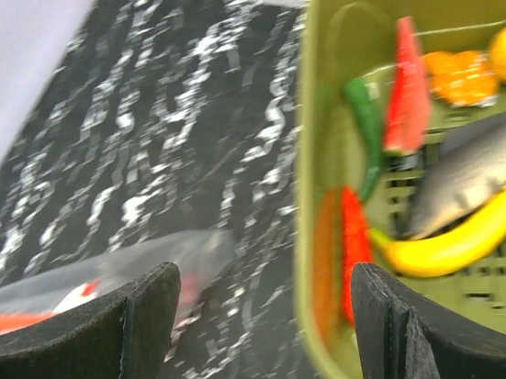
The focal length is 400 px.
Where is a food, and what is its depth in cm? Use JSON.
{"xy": [357, 94], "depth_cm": 43.2}
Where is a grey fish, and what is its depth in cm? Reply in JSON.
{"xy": [487, 149], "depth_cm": 37.5}
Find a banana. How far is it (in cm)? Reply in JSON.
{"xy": [427, 257], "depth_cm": 36.2}
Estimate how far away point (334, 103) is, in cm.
42.0
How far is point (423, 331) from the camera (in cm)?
8.0
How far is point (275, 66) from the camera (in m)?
0.534
